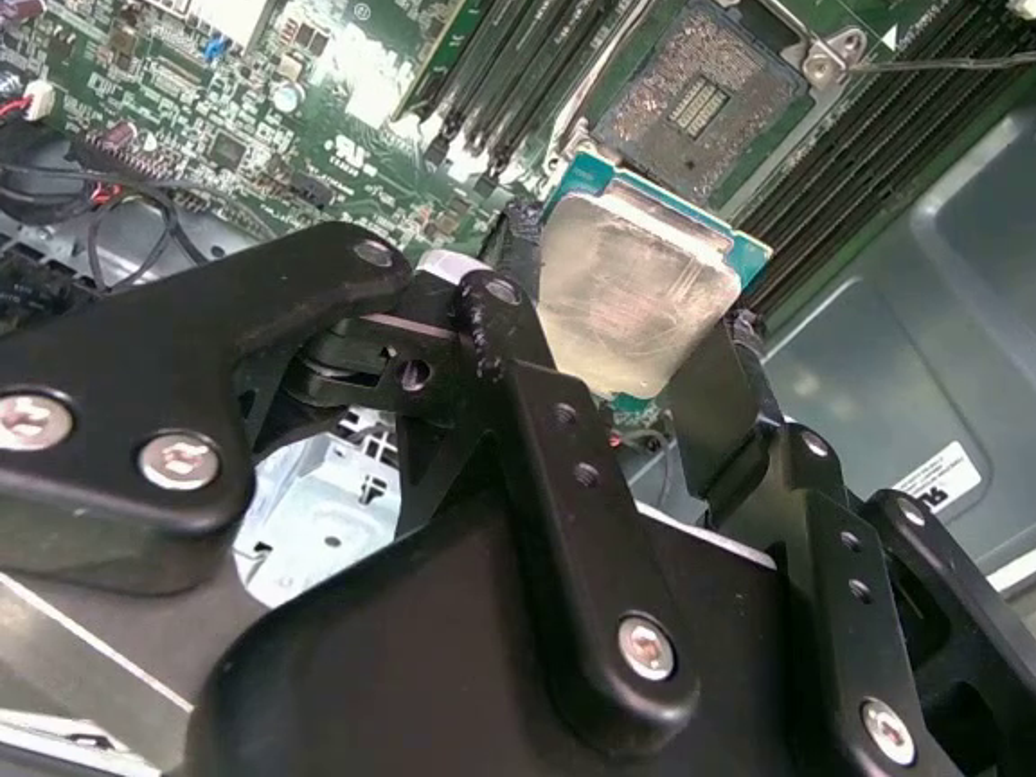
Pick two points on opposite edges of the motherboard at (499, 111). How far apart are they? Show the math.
Actual size ≈ 34.1 cm
Endpoints: (51, 111), (1002, 111)
Size in the image = 1002 − 51 = 951 px
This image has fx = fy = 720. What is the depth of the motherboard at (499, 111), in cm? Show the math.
Depth = focal length × actual size / size in the image = 720 × 34.1 / 951 = 25.8 cm
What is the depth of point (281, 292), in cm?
8.7
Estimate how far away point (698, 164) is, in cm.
26.1
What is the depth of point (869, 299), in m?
0.268
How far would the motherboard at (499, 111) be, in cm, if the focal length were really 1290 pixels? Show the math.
Depth = focal length × actual size / size in the image = 1290 × 34.1 / 951 = 46.3 cm
